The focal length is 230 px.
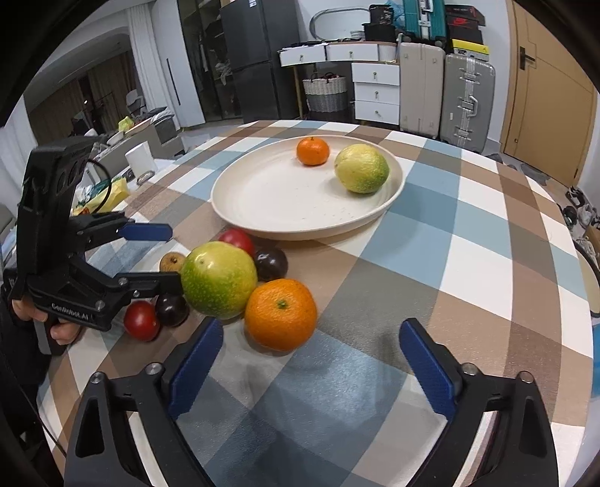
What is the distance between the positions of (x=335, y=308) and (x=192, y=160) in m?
0.446

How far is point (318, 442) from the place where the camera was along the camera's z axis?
10.2 centimetres

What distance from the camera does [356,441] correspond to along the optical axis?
100 mm

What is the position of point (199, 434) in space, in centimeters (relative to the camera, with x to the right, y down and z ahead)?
(-7.4, 11.6, 10.5)

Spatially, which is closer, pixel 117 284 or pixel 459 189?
pixel 117 284

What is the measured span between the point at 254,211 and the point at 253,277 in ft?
0.373

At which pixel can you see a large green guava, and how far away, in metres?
(219,279), 0.127 metres

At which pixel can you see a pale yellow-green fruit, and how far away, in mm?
(361, 168), 210 mm

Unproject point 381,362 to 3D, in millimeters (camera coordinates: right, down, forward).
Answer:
(45, 66, 131)

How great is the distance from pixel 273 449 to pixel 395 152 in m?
0.391

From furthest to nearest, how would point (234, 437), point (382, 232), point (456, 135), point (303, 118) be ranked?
point (303, 118)
point (456, 135)
point (382, 232)
point (234, 437)

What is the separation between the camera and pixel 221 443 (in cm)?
10.2

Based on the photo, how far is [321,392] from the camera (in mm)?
123

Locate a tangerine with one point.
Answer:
(312, 151)

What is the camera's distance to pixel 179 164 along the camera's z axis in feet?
1.362

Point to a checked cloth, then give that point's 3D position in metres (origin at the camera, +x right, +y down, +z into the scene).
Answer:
(469, 240), at (0.157, -0.019, 0.189)

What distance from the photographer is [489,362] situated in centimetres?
11.4

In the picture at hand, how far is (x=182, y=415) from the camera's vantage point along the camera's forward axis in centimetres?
11.3

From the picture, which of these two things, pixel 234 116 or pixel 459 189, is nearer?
pixel 459 189

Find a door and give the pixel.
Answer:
[551,90]

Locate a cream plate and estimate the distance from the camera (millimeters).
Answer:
[270,202], 252 millimeters

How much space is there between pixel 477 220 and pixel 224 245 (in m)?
0.252

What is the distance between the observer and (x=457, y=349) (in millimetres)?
127
